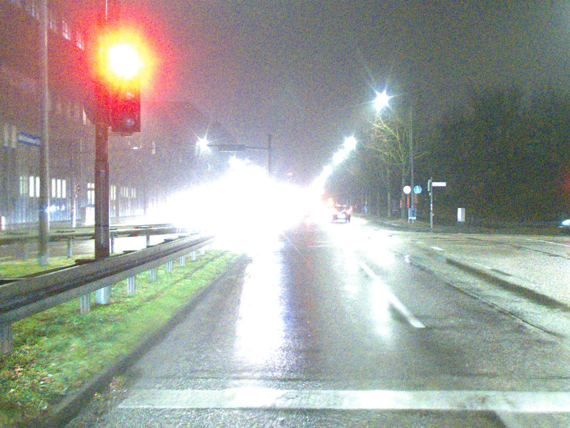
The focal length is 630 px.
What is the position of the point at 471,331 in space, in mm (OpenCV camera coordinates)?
(2393, 1443, 7994)

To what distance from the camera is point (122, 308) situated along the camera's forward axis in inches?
325

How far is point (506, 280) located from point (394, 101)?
46.3 metres

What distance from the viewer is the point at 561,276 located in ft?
45.2

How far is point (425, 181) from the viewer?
4577cm

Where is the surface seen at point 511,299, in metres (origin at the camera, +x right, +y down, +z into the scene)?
(3.88, 1.41, 10.61)

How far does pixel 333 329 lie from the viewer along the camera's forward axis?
8078 mm

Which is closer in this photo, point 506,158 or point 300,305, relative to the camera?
point 300,305

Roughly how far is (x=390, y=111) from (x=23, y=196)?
3224 cm

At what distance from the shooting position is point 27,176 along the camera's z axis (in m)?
55.4

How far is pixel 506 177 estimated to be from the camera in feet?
208

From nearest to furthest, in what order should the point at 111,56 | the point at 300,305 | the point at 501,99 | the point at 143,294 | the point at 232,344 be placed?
the point at 232,344 → the point at 111,56 → the point at 143,294 → the point at 300,305 → the point at 501,99

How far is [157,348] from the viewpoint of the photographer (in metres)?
6.82

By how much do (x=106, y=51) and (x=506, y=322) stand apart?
6.57 metres

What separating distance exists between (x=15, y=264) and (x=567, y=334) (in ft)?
38.5

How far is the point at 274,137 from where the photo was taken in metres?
42.1

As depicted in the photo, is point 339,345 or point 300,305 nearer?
point 339,345

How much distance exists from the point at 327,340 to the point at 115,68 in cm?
455

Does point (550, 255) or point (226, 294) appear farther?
point (550, 255)

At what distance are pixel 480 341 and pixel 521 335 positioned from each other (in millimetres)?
659

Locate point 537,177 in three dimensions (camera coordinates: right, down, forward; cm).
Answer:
(2362, -328, 5761)

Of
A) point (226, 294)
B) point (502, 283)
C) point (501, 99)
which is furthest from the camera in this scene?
point (501, 99)

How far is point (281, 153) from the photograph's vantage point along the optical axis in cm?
4206
